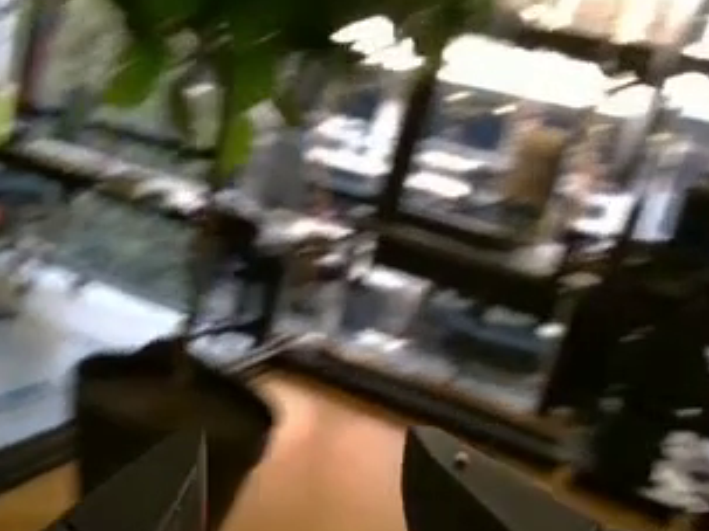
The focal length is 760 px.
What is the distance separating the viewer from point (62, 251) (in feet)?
13.23

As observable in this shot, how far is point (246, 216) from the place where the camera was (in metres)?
2.11

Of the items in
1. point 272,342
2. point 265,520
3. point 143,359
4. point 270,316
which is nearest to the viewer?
point 143,359

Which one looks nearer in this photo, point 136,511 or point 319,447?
point 136,511

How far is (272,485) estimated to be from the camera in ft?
1.85

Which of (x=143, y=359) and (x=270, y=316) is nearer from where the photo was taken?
(x=143, y=359)

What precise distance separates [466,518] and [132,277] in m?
4.04

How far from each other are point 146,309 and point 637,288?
357.2cm

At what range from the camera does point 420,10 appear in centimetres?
34.0

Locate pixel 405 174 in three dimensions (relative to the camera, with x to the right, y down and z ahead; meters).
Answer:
(0.075, -0.141, 1.237)

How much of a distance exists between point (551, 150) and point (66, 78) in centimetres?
301.1

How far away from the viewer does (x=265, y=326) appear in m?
2.47

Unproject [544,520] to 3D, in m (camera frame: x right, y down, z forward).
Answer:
(0.019, 0.025, 0.077)

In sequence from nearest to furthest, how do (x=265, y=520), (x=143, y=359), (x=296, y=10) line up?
(x=296, y=10), (x=143, y=359), (x=265, y=520)

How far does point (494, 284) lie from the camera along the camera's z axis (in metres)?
1.10

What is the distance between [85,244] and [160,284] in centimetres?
51.1

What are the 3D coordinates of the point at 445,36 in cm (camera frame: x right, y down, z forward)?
(4.1, -10.7, 37.7)

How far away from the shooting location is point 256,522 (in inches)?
19.72

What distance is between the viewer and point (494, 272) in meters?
1.10

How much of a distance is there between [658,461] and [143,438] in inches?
21.48

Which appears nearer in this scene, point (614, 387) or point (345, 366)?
point (614, 387)

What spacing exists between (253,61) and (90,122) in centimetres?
390.7

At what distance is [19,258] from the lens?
3977mm
